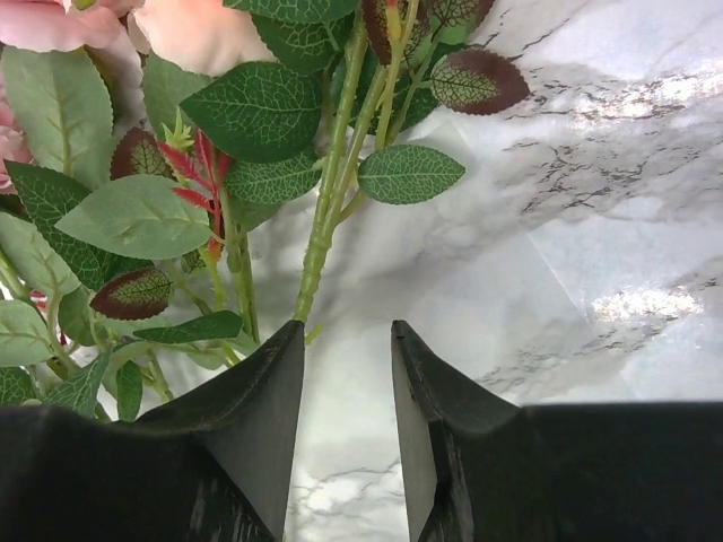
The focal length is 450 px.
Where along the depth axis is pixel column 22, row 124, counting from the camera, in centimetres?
15.5
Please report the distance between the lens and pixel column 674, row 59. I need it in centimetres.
12.2
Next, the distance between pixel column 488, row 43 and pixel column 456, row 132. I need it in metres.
0.028
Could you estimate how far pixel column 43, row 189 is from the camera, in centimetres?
14.1
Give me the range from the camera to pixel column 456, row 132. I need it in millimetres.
146
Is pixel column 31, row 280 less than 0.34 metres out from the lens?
yes
